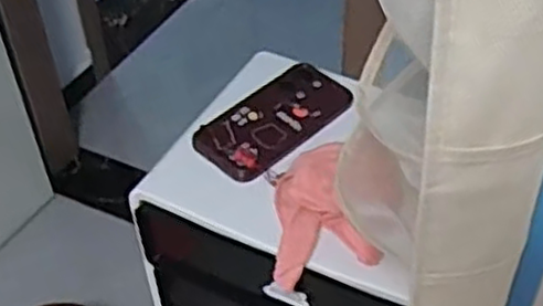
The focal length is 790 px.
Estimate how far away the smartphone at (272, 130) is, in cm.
78.3
